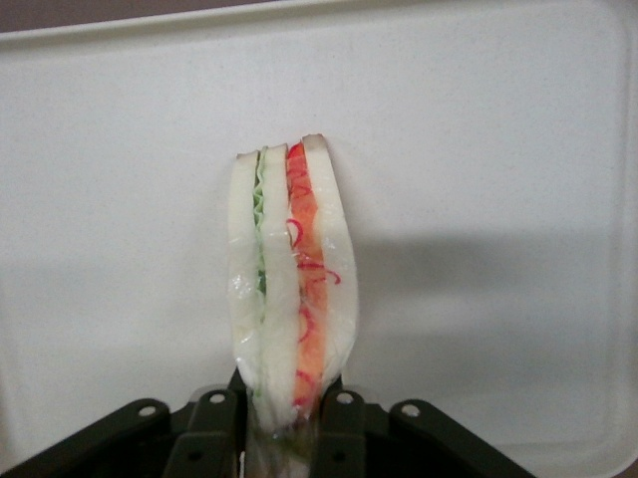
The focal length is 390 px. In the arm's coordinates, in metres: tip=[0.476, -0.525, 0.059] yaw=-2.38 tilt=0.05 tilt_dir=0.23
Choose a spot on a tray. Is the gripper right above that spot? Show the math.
Tray: at (477, 119)
Spot straight below the gripper: (293, 367)
Offset right in the image ≈ 0.091 m
Offset up in the image ≈ 0.110 m
Image right, in the arm's axes = (cos(yaw), sin(yaw)) = (cos(-2.38), sin(-2.38)) = (-0.724, -0.690)
Image up, in the arm's axes = (-sin(yaw), cos(yaw)) = (0.690, -0.724)
Move = offset right × image right + offset up × image up = 0.091 × (-0.724, -0.690) + 0.110 × (0.690, -0.724) = (0.010, -0.142) m
Target = tip + move = (0.476, -0.525) + (0.010, -0.142) = (0.486, -0.667) m
Distance to move = √(0.010² + (-0.142)²) = 0.142 m
Lined up (within 0.02 m)? 0.142 ≥ 0.02, so no
